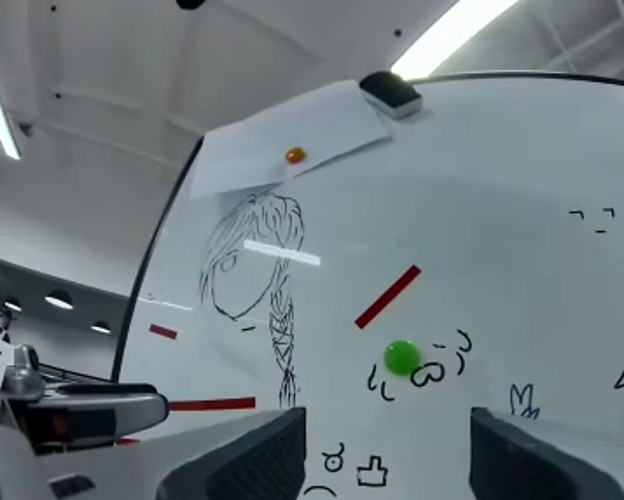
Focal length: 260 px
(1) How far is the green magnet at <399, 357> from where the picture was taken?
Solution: 19.8 centimeters.
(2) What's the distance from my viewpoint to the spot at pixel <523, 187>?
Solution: 23.0 centimeters.
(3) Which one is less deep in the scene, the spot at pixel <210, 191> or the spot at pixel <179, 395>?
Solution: The spot at pixel <179, 395>.
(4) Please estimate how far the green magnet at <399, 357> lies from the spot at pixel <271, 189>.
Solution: 28.8 centimeters.
